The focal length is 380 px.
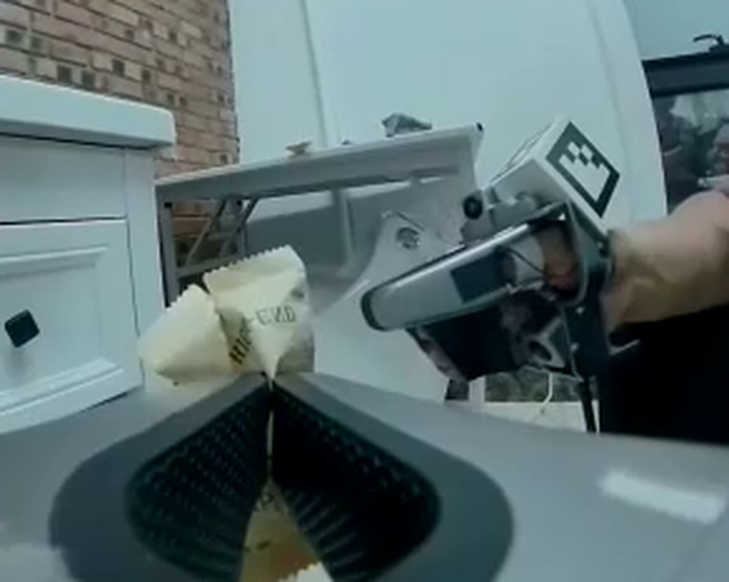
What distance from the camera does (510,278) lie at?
8.88 inches

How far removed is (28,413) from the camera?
30.3 cm

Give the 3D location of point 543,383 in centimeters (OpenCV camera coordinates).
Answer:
(51.6, 27.9, 114.3)

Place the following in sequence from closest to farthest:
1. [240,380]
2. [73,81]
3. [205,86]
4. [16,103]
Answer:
[240,380]
[16,103]
[73,81]
[205,86]

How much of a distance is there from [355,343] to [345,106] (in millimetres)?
843

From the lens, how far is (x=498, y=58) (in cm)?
104.8

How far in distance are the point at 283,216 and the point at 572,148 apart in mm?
1170

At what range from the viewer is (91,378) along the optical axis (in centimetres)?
37.7

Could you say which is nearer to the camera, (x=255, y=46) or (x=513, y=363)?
(x=513, y=363)

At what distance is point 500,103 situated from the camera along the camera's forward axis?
1084mm

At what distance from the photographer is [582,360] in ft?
0.827

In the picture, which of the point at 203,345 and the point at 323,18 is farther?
the point at 323,18

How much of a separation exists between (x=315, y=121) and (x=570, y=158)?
3.798 ft

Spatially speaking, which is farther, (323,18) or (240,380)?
(323,18)

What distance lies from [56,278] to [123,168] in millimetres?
166

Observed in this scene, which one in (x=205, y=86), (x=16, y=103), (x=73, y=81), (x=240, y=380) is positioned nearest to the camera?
(x=240, y=380)

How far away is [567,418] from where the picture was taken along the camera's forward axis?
3.580ft

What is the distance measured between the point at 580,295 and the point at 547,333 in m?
0.032

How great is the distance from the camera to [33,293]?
0.303m

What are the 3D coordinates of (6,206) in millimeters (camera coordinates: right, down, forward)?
(-350, -61, 260)

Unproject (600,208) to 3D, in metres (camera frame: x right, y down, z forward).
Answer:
(0.154, -0.044, 0.237)

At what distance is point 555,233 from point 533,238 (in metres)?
0.018

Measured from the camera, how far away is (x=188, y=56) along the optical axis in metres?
1.022
